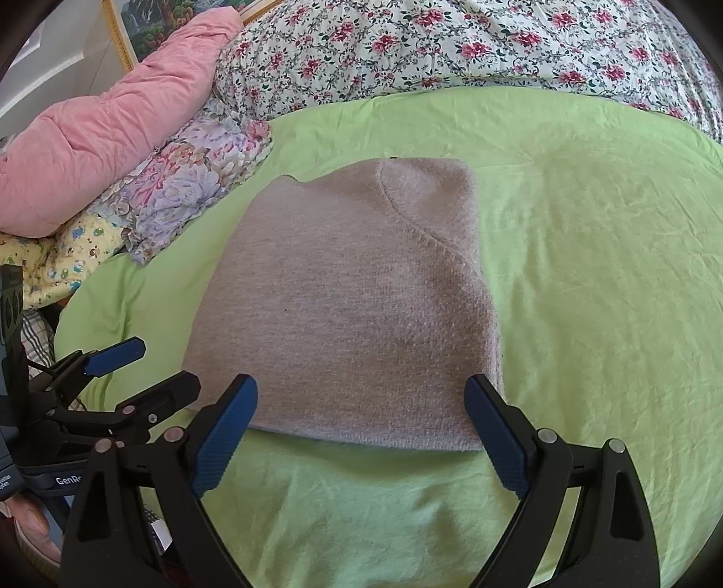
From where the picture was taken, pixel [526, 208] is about 26.3 centimetres away.
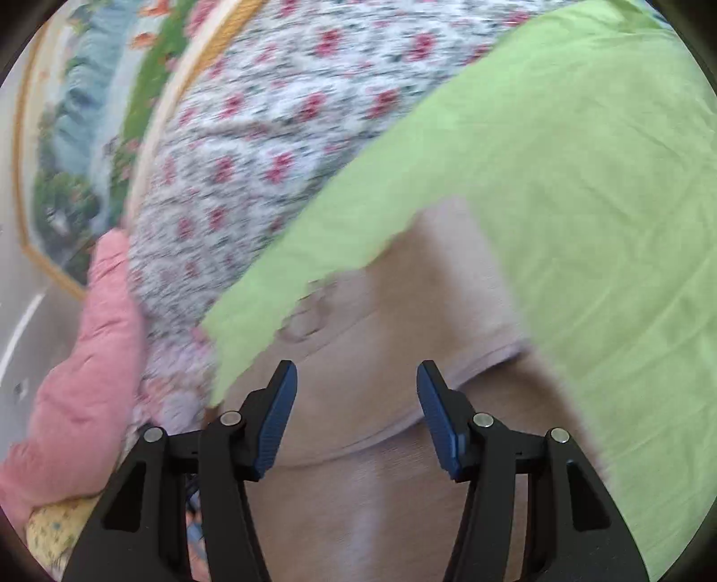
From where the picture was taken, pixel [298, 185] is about 40.1 centimetres away.
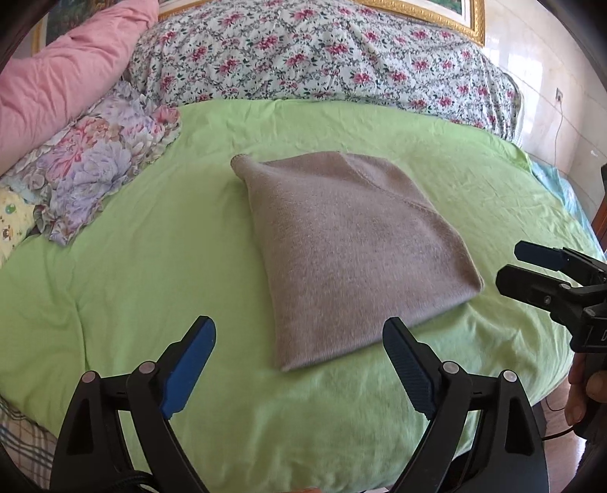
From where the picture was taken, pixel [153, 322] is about 20.6 centimetres away.
